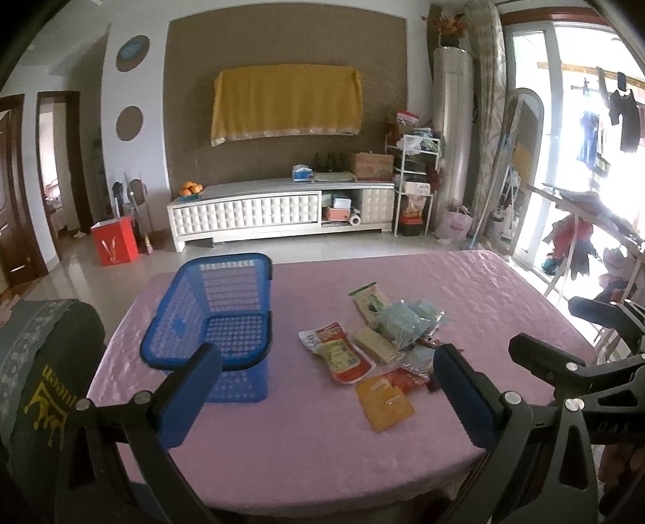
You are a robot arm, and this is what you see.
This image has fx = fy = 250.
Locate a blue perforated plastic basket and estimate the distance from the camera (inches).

(216, 315), 19 in

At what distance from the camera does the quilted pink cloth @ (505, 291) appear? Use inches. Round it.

22

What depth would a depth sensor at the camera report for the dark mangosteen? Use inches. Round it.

Not in view

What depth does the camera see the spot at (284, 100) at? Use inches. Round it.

63

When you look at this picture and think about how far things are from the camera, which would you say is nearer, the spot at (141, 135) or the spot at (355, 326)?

spot at (355, 326)

